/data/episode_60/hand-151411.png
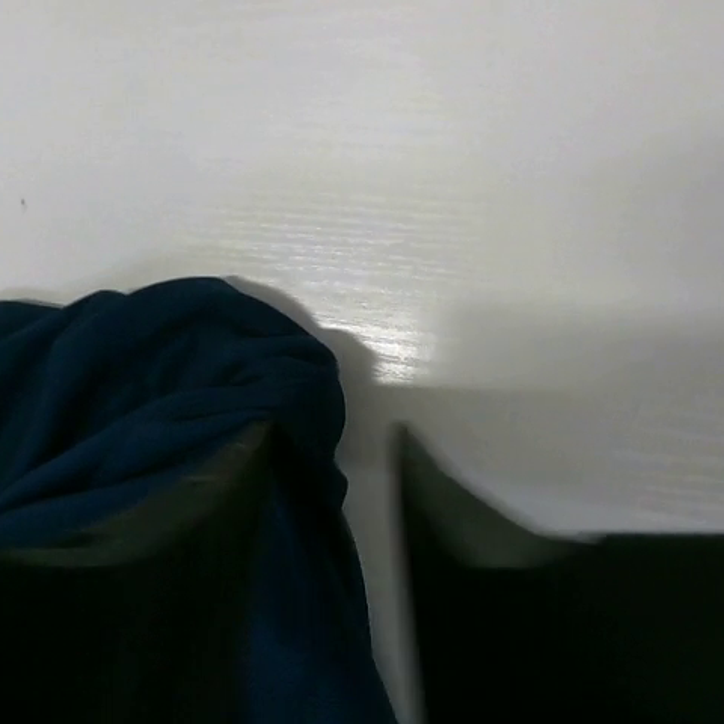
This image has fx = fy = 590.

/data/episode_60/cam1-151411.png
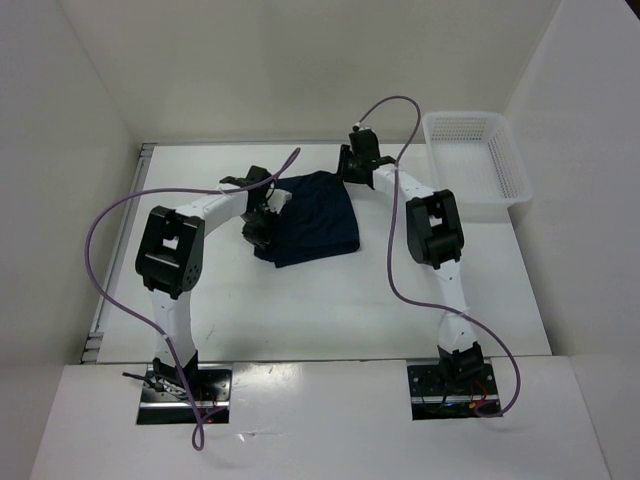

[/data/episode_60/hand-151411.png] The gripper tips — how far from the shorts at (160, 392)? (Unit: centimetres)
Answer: about 6.0 cm
